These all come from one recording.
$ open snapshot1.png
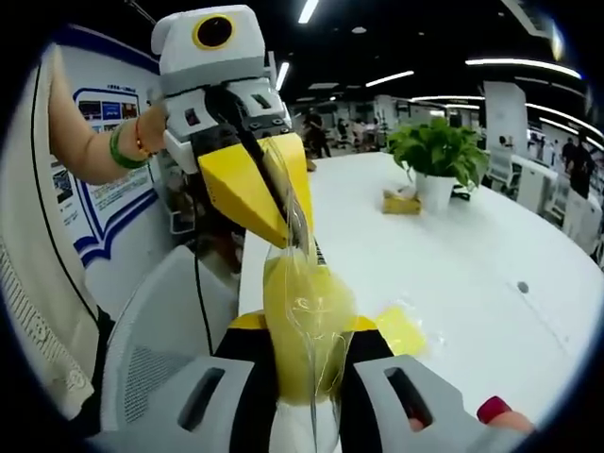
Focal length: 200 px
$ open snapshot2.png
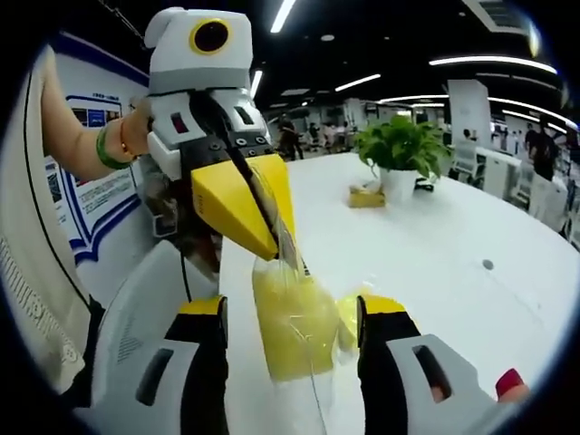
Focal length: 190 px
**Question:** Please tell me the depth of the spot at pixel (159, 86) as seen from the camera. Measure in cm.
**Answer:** About 8.4 cm

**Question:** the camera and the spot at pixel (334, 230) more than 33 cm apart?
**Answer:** Yes

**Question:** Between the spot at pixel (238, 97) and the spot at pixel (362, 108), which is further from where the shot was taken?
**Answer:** The spot at pixel (362, 108)

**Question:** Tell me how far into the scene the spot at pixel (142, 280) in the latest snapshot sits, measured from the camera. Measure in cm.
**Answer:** About 23.0 cm

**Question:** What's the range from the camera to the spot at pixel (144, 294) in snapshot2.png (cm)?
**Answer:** About 21.9 cm

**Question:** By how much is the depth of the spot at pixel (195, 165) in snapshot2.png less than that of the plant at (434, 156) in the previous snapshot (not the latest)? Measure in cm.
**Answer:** 37.1 cm

